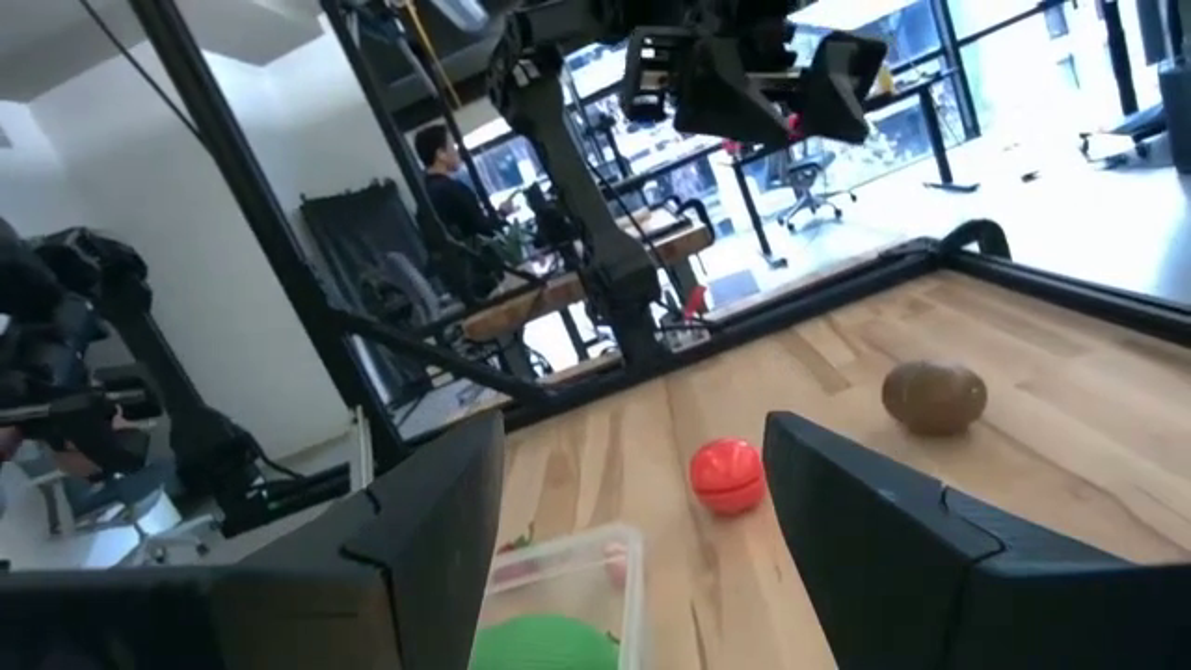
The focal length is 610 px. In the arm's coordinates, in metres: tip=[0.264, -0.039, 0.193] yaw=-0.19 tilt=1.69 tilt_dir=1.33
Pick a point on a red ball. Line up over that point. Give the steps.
Red ball: at (728, 473)
Spot straight below the gripper: below the image
Offset right in the image ≈ 0.024 m
Offset up in the image ≈ 0.294 m
Image right, in the arm's axes = (cos(yaw), sin(yaw)) = (cos(-0.19), sin(-0.19)) = (0.982, -0.189)
Image up, in the arm's axes = (-sin(yaw), cos(yaw)) = (0.189, 0.982)
Move = offset right × image right + offset up × image up = 0.024 × (0.982, -0.189) + 0.294 × (0.189, 0.982) = (0.079, 0.284) m
Goal = tip + move = (0.264, -0.039) + (0.079, 0.284) = (0.343, 0.245) m
Distance to move = √(0.079² + 0.284²) = 0.295 m
Lined up before moving (within 0.02 m)? 0.295 ≥ 0.02, so no
